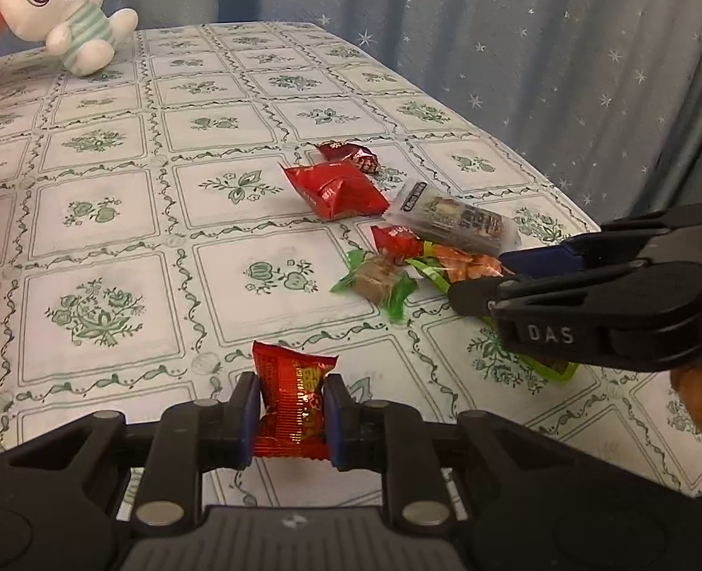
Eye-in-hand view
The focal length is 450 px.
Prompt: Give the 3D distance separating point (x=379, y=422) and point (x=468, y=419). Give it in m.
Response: Roughly 0.021 m in a straight line.

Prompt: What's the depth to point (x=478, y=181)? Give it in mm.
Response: About 353 mm from the camera.

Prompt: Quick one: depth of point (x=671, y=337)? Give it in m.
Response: Roughly 0.108 m from the viewpoint.

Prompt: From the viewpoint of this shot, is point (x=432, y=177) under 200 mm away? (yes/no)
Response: no

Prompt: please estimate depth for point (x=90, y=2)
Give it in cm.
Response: 36.7 cm from the camera.

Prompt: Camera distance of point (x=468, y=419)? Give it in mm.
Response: Roughly 96 mm from the viewpoint.

